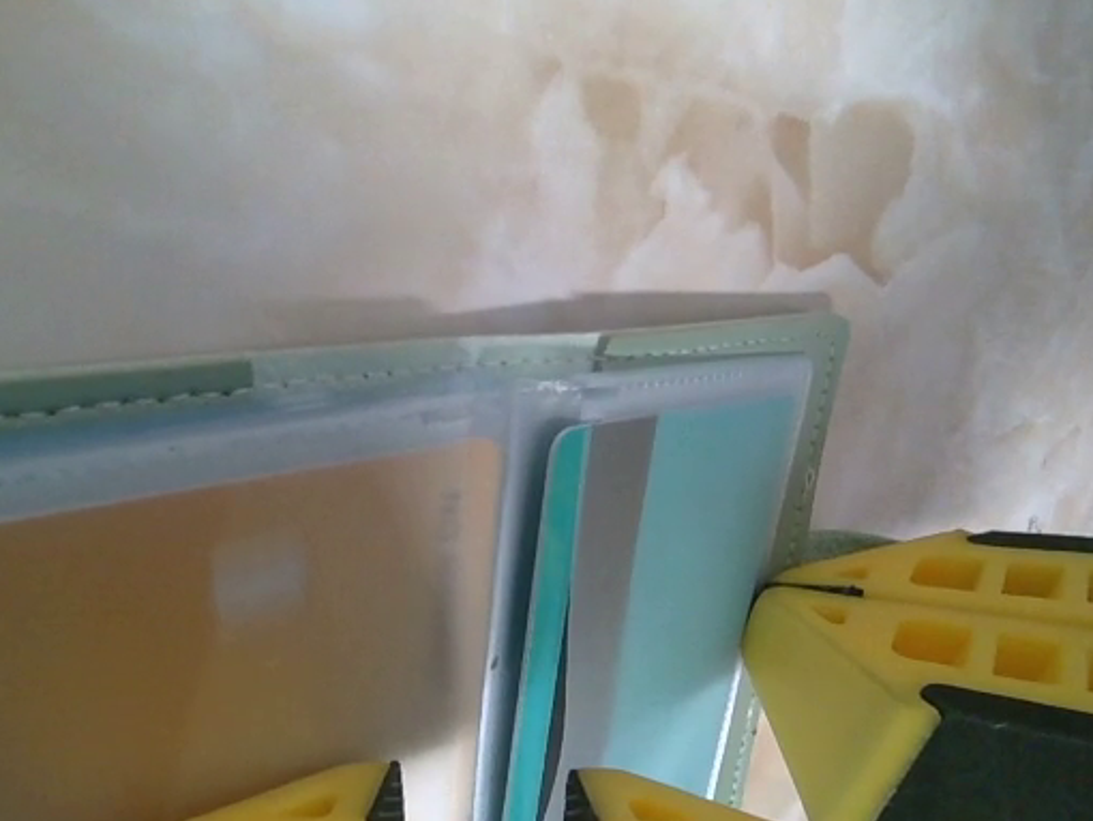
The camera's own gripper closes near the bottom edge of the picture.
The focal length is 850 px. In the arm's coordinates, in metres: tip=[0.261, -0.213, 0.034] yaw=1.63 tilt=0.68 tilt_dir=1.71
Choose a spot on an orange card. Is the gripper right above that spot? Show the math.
Orange card: pixel (193, 663)
Where the gripper would land: (394, 723)
Offset right in the image ≈ -0.024 m
Offset up in the image ≈ 0.018 m
Image right, in the arm's axes = (cos(yaw), sin(yaw)) = (cos(1.63), sin(1.63)) = (-0.059, 0.998)
Image up, in the arm's axes = (-sin(yaw), cos(yaw)) = (-0.998, -0.059)
Move = offset right × image right + offset up × image up = -0.024 × (-0.059, 0.998) + 0.018 × (-0.998, -0.059) = (-0.017, -0.025) m
Target = tip + move = (0.261, -0.213) + (-0.017, -0.025) = (0.244, -0.238) m
Length of the move = √((-0.017)² + (-0.025)²) = 0.030 m
Lined up (within 0.02 m)? 0.030 ≥ 0.02, so no
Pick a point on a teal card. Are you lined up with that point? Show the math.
Teal card: pixel (697, 577)
Where the gripper would land: (394, 723)
Offset right in the image ≈ 0.055 m
Offset up in the image ≈ 0.004 m
Image right, in the arm's axes = (cos(yaw), sin(yaw)) = (cos(1.63), sin(1.63)) = (-0.059, 0.998)
Image up, in the arm's axes = (-sin(yaw), cos(yaw)) = (-0.998, -0.059)
Move = offset right × image right + offset up × image up = 0.055 × (-0.059, 0.998) + 0.004 × (-0.998, -0.059) = (-0.007, 0.055) m
Target = tip + move = (0.261, -0.213) + (-0.007, 0.055) = (0.254, -0.158) m
Length of the move = √((-0.007)² + 0.055²) = 0.055 m
Lined up (within 0.02 m)? 0.055 ≥ 0.02, so no
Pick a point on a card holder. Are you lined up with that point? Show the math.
Card holder: pixel (365, 374)
Where the gripper would land: (394, 723)
Offset right in the image ≈ 0.000 m
Offset up in the image ≈ 0.045 m
Image right, in the arm's axes = (cos(yaw), sin(yaw)) = (cos(1.63), sin(1.63)) = (-0.059, 0.998)
Image up, in the arm's axes = (-sin(yaw), cos(yaw)) = (-0.998, -0.059)
Move = offset right × image right + offset up × image up = 0.000 × (-0.059, 0.998) + 0.045 × (-0.998, -0.059) = (-0.045, -0.003) m
Target = tip + move = (0.261, -0.213) + (-0.045, -0.003) = (0.216, -0.216) m
Length of the move = √((-0.045)² + (-0.003)²) = 0.045 m
Lined up (within 0.02 m)? 0.045 ≥ 0.02, so no
